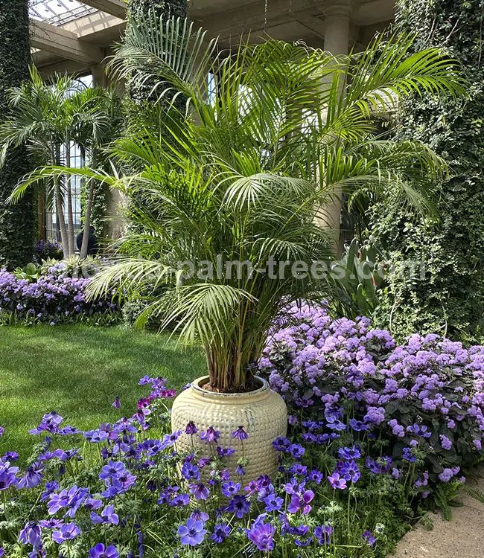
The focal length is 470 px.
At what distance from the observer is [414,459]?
2.12m

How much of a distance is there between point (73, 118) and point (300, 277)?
17.3 feet

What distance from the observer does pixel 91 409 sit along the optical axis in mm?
3238

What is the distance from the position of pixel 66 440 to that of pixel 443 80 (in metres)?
2.63

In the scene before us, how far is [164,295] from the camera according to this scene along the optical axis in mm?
2295

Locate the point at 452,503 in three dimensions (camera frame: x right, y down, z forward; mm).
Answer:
(1036, 1106, 2322)

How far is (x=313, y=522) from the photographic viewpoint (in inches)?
63.9

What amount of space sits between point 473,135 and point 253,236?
2216 millimetres

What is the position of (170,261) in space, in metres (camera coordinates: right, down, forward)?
(-0.35, -0.09, 2.33)

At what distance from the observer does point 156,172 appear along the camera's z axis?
216 centimetres

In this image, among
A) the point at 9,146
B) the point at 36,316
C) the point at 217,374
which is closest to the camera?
the point at 217,374

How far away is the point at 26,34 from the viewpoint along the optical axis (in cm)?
723

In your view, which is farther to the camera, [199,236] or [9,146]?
[9,146]

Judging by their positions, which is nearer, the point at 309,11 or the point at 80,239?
the point at 309,11

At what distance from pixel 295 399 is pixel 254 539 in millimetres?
1214

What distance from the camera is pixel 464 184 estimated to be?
346cm

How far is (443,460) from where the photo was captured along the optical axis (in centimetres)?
233

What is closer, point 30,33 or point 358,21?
point 30,33

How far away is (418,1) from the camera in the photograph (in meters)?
3.60

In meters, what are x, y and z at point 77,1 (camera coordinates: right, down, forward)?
(-2.97, -5.03, 8.53)

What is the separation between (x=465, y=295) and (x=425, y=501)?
1.72 m

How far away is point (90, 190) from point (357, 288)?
4.15m

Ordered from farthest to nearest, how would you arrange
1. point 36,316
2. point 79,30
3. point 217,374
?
point 79,30
point 36,316
point 217,374
